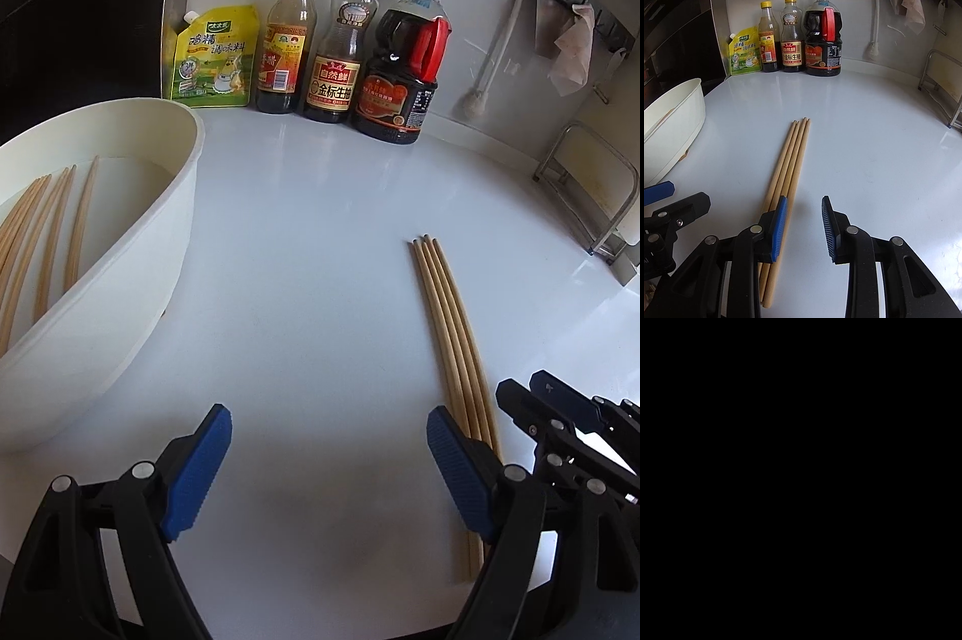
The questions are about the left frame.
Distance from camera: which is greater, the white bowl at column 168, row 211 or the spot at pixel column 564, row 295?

The spot at pixel column 564, row 295

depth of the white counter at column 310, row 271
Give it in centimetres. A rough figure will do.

20 centimetres

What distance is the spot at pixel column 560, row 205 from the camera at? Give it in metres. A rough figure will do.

0.40 metres

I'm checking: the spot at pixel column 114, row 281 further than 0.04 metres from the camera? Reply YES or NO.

YES

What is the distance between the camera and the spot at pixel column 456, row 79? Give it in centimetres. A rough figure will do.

35 centimetres

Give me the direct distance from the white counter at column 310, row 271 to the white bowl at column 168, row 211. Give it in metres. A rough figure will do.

0.11 metres

